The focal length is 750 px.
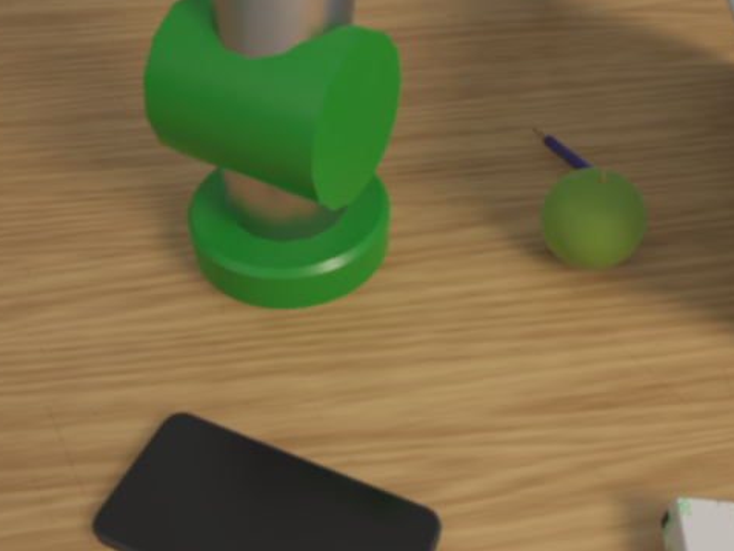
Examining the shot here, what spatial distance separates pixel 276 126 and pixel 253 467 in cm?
16.8

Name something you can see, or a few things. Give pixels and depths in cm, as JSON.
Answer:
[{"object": "phone", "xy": [270, 528], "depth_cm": 35.2}]

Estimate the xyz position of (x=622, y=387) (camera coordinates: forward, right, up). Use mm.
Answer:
(414, 142, -62)

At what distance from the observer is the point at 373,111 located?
16.04 inches

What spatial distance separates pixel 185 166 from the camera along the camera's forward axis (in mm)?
550

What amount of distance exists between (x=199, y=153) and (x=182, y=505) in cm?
18.3

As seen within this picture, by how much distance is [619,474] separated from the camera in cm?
37.8

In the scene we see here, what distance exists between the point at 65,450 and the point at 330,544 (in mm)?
149

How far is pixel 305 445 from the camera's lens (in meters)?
0.391

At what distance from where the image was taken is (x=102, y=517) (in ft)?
1.172

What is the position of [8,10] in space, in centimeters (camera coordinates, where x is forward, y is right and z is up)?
(71.6, -34.2, 25.4)

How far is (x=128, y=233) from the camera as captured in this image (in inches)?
19.77

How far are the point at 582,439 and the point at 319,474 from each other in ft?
0.454

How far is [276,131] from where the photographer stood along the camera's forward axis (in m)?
0.366

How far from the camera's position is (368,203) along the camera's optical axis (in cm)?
46.8
